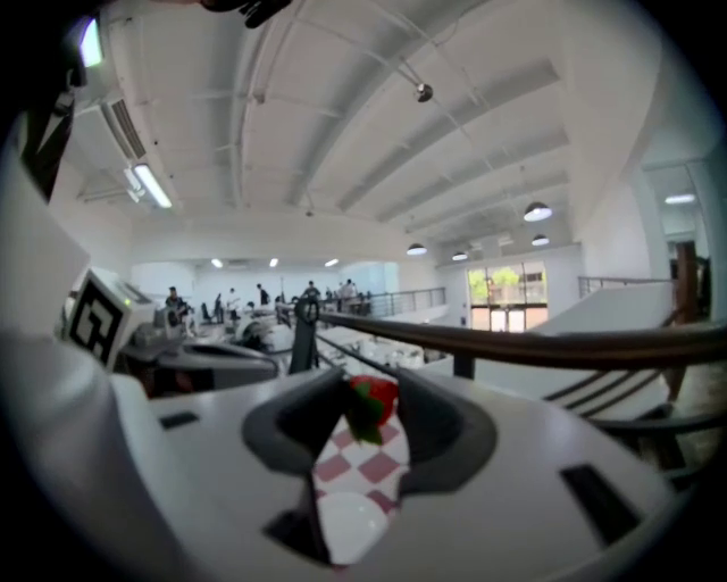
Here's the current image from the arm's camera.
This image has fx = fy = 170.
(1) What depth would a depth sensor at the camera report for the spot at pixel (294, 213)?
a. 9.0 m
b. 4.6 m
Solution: b
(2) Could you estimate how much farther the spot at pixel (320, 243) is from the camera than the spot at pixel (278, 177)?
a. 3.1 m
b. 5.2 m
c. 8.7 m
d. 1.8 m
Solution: d
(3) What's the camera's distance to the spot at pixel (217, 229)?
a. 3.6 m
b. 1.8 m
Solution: a
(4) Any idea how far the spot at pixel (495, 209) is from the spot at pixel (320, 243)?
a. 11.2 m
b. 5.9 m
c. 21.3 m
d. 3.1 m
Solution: b
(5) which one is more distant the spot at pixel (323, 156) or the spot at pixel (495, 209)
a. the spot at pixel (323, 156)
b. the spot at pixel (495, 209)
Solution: b
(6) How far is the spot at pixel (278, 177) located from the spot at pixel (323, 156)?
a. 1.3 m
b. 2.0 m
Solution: a
